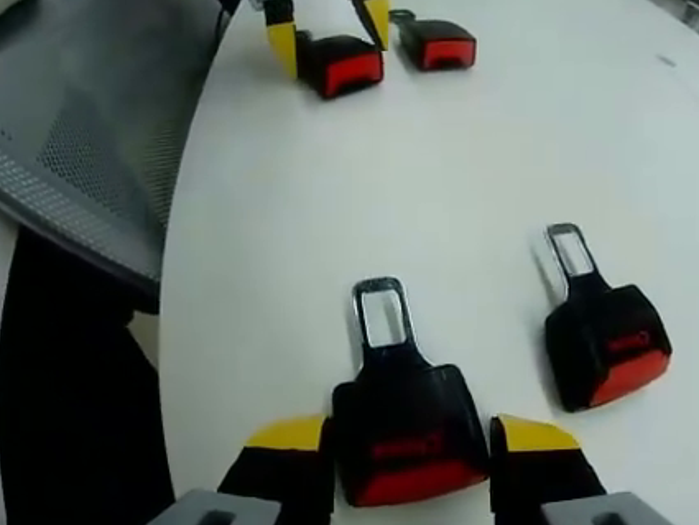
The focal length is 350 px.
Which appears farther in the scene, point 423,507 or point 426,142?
point 426,142

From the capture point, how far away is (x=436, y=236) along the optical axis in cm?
17.7

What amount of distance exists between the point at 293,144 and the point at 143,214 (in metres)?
0.114

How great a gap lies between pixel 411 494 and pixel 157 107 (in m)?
0.324

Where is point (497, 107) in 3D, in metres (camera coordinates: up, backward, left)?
(0.124, -0.237, -0.112)

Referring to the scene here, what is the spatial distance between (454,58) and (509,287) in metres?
0.195

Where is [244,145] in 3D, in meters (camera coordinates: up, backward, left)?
(0.082, -0.230, 0.076)

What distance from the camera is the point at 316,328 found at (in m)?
0.156

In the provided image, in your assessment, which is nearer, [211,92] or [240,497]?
[240,497]

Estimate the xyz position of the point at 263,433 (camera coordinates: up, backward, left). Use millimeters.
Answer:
(-51, -94, 27)

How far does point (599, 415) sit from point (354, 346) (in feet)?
0.395

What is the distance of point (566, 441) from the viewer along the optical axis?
2.94 inches

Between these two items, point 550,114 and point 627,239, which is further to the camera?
point 550,114

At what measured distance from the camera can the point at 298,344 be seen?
0.153 metres

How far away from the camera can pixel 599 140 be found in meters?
0.216

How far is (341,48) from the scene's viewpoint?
0.737 feet

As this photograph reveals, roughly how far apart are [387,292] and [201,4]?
18.20 inches

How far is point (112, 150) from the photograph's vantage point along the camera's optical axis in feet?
0.632

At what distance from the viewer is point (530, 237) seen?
17.1 centimetres

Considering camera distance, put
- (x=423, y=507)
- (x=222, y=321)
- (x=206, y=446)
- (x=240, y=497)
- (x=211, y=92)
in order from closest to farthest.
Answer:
(x=240, y=497) → (x=423, y=507) → (x=206, y=446) → (x=222, y=321) → (x=211, y=92)

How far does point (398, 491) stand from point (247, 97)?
0.291 m

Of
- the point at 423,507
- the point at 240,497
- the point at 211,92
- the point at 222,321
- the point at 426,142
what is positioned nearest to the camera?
the point at 240,497

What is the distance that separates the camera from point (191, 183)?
0.216 meters
